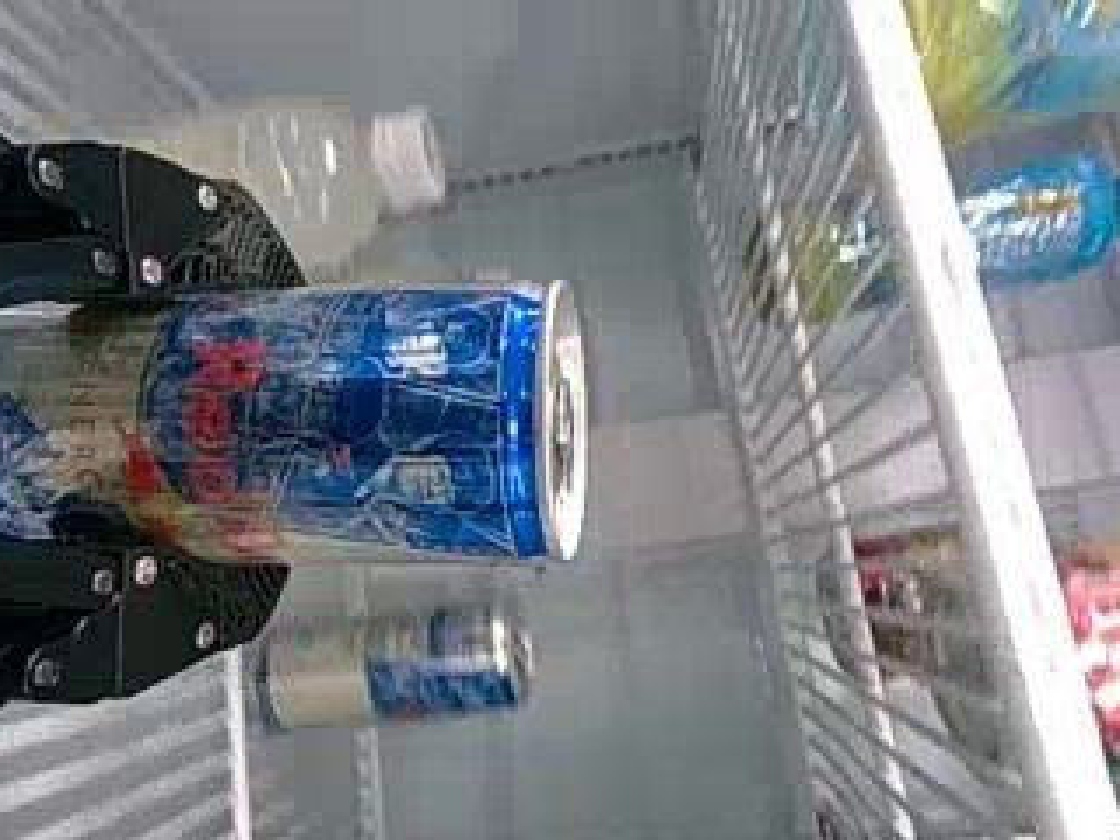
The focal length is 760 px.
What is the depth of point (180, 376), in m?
0.131
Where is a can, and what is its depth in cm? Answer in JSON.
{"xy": [344, 425], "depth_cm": 12.3}
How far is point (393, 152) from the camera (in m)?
0.256
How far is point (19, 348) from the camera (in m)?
0.139
